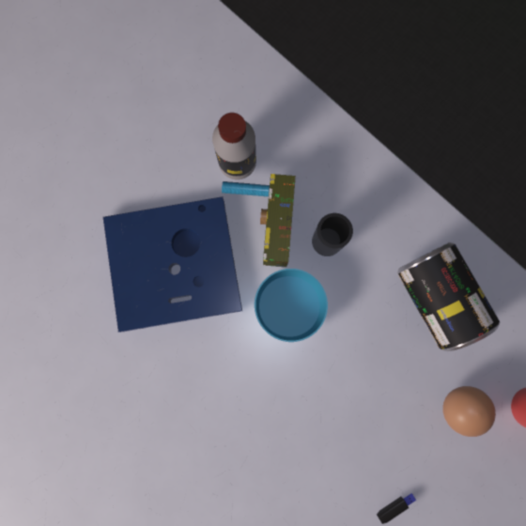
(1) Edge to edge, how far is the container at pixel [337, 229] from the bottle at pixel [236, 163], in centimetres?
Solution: 11.1
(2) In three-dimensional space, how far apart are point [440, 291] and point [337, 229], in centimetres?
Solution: 14.2
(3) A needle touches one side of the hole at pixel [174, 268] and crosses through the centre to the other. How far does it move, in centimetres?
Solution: 1.5
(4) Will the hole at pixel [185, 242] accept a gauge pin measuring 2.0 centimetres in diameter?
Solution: Yes
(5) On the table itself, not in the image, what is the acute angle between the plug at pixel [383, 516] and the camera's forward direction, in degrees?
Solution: 58
